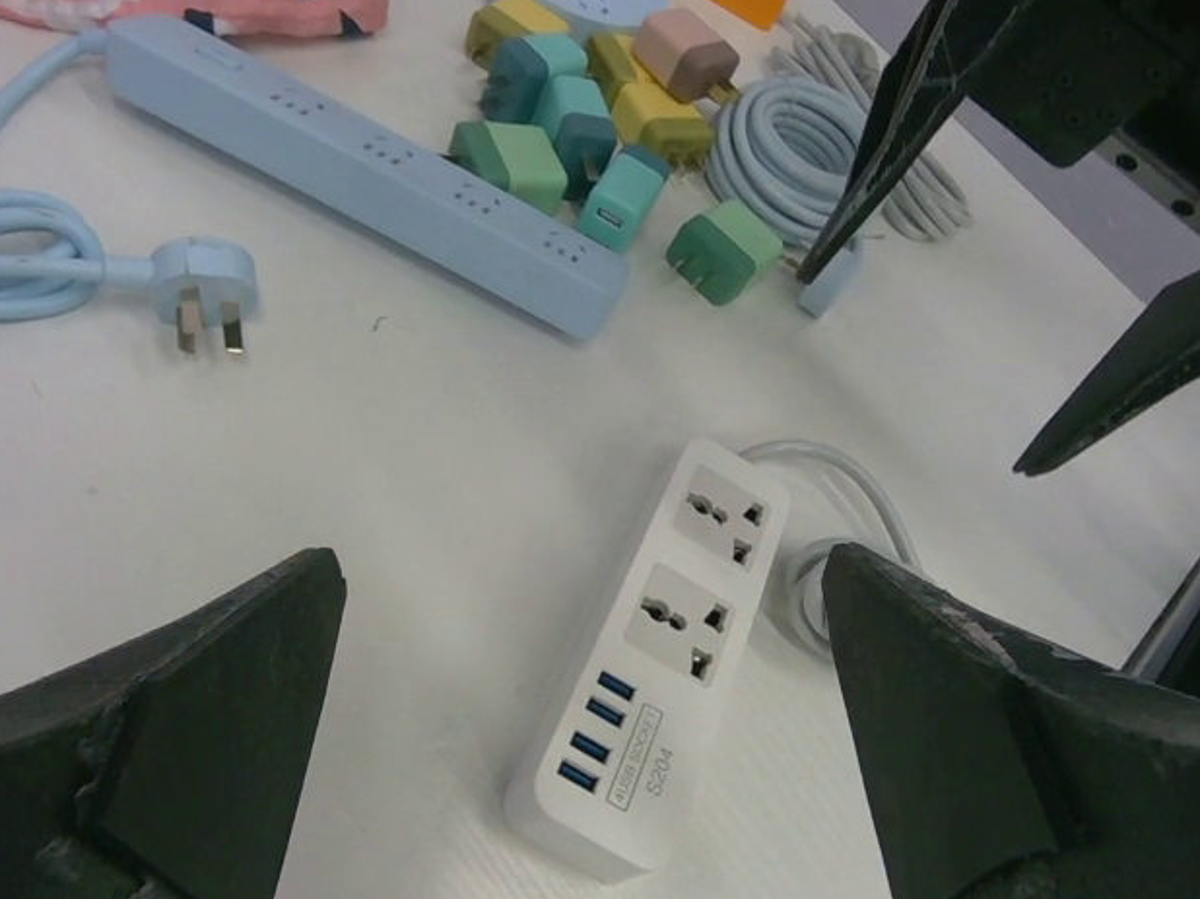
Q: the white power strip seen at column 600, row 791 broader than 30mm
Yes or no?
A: Yes.
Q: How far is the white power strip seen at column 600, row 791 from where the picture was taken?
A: 247mm.
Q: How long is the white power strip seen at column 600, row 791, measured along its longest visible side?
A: 159mm.
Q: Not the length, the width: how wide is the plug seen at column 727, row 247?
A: 48mm.
